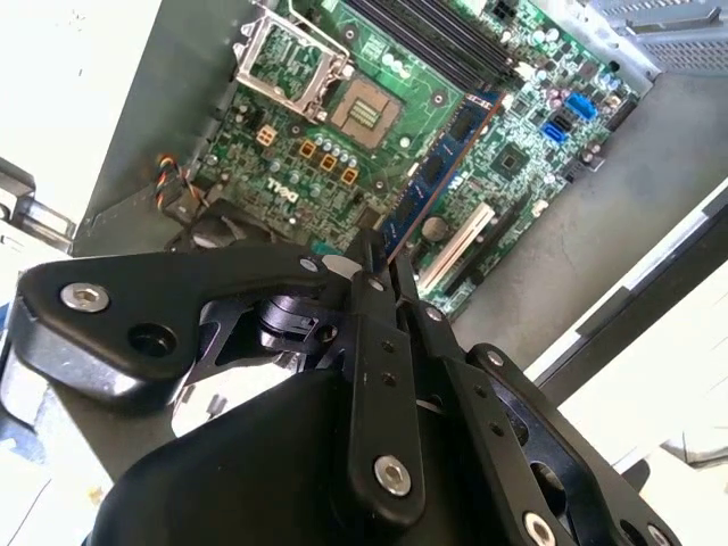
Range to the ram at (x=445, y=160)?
The photo places the ram at (x=445, y=160) at a depth of 144 millimeters.
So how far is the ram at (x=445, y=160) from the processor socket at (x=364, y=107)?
Between the ram at (x=445, y=160) and the processor socket at (x=364, y=107), the distance is 200 millimeters.
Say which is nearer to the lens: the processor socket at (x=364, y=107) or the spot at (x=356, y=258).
In the depth comparison of the processor socket at (x=364, y=107) and the spot at (x=356, y=258), the closer one is the spot at (x=356, y=258).
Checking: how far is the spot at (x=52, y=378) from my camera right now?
The photo places the spot at (x=52, y=378) at a depth of 67 millimeters.
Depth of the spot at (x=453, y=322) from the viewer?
The camera depth at the spot at (x=453, y=322) is 398 millimeters.
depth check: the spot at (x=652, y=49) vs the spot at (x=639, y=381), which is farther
Comparing the spot at (x=639, y=381) and the spot at (x=652, y=49), the more distant object is the spot at (x=639, y=381).
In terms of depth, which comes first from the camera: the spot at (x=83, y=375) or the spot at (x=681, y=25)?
The nearer to the camera, of the spot at (x=83, y=375) and the spot at (x=681, y=25), is the spot at (x=83, y=375).
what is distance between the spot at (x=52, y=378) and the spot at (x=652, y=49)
The distance from the spot at (x=52, y=378) to the spot at (x=652, y=49) is 361 millimeters.
